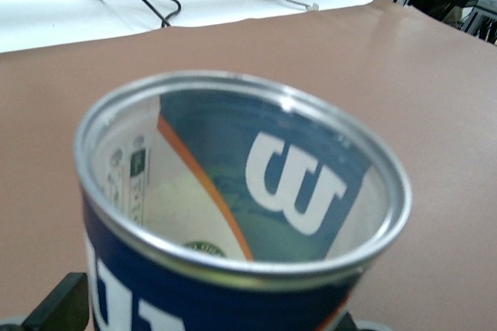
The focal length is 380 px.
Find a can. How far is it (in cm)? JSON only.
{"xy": [242, 202], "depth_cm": 15.7}
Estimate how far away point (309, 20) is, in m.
0.790
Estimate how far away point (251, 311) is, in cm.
8.6
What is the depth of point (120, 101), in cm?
12.4
